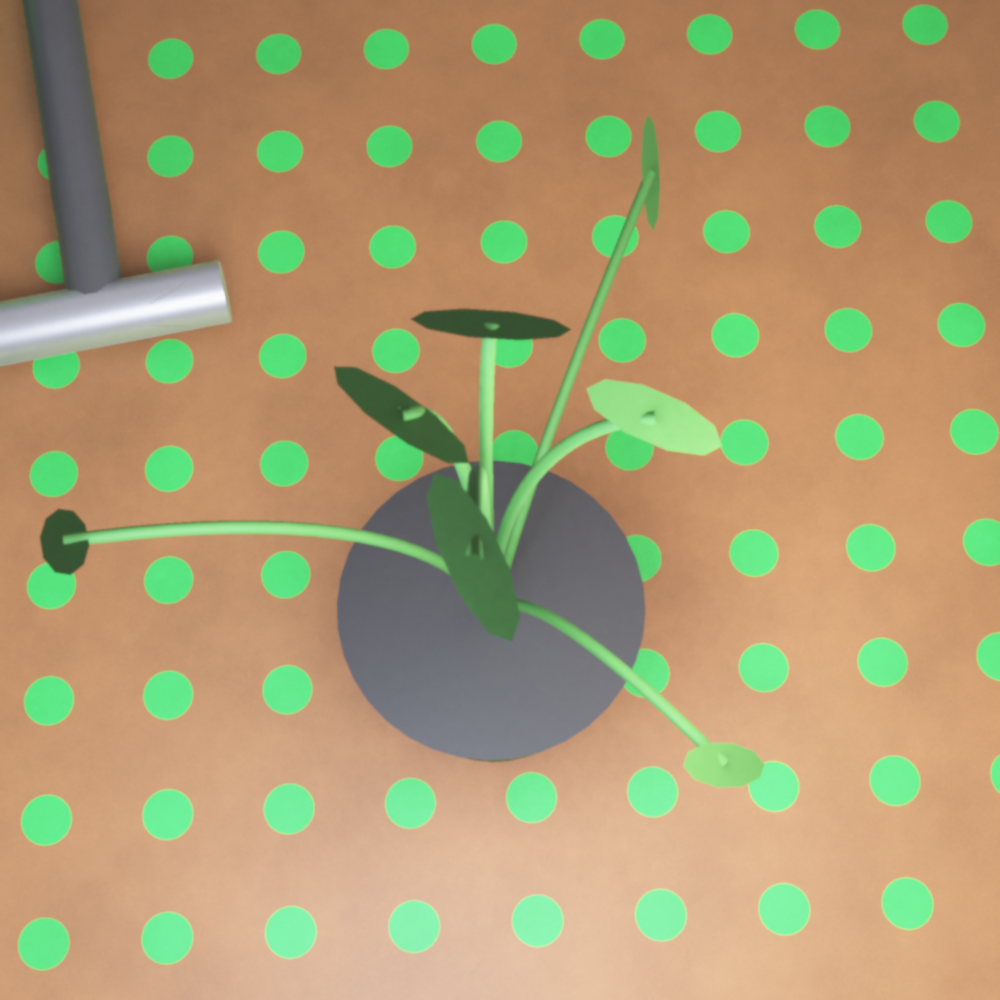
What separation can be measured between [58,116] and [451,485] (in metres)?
0.49

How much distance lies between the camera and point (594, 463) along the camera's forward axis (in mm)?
861

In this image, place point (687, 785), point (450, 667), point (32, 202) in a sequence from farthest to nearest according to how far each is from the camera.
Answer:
point (32, 202)
point (687, 785)
point (450, 667)

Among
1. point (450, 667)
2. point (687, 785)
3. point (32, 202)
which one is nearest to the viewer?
point (450, 667)

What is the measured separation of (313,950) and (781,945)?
0.18 m

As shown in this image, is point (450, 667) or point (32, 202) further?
point (32, 202)

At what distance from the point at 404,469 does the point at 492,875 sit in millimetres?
175

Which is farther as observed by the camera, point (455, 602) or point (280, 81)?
point (280, 81)

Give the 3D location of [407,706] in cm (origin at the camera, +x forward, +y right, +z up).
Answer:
(72.8, -3.3, -7.4)

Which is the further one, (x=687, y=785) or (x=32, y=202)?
(x=32, y=202)

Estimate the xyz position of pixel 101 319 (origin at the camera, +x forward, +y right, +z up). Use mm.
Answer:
(856, -168, 76)

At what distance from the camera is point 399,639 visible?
2.411ft

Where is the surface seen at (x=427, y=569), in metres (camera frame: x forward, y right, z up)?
(0.743, -0.027, -0.025)

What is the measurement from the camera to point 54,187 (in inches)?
34.59

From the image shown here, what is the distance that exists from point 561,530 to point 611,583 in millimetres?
27

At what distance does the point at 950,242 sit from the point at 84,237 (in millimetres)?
376

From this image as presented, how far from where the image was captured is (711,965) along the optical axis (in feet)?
2.62

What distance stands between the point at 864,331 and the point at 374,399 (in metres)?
0.41

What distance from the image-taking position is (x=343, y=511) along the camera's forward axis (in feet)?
2.81

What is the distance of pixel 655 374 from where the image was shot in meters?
0.87

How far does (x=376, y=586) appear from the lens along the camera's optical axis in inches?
29.17

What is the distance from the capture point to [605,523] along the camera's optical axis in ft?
2.45

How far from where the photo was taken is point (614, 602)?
738 mm
